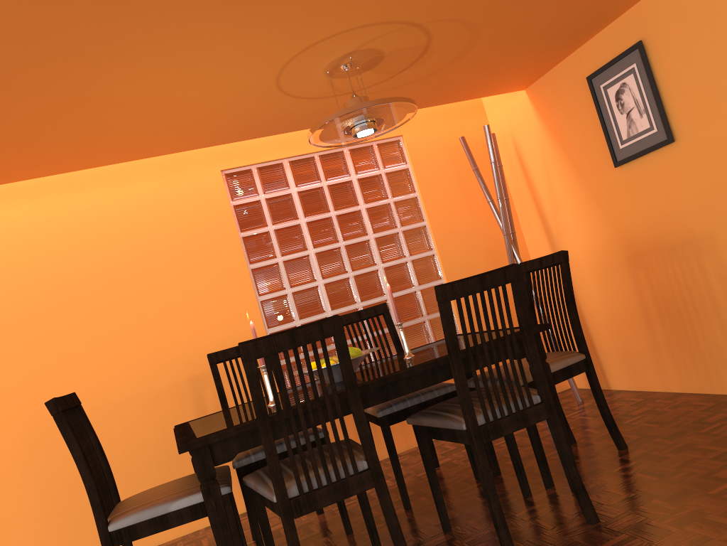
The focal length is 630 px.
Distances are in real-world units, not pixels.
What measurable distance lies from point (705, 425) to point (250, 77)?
2161mm

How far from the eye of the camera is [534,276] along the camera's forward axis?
267 centimetres

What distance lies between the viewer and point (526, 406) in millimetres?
1878

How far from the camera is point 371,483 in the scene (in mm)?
1697

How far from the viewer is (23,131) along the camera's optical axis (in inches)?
85.6

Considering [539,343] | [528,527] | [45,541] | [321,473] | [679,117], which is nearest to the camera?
[321,473]

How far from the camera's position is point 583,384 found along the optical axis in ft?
12.0

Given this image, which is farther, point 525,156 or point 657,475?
point 525,156

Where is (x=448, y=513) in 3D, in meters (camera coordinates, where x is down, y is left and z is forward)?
(0.87, -0.31, 2.28)

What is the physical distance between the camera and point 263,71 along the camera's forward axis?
226cm

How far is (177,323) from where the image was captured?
3.15 meters

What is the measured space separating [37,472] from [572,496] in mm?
2324

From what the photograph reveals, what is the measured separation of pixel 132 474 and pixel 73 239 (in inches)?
45.9

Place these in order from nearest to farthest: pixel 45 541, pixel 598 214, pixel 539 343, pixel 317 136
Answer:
pixel 539 343 → pixel 317 136 → pixel 45 541 → pixel 598 214

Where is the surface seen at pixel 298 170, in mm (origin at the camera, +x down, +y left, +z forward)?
(-568, 360, 3485)

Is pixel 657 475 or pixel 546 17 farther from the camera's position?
pixel 546 17

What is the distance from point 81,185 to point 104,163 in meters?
0.48

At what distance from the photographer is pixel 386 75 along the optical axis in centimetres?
265

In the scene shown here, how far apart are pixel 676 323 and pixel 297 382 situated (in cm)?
187

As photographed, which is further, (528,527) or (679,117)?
(679,117)

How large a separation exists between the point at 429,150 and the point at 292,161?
0.84 m

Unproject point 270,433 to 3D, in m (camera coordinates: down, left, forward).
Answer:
(0.41, 0.24, 1.63)

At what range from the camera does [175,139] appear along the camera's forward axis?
2.69 m
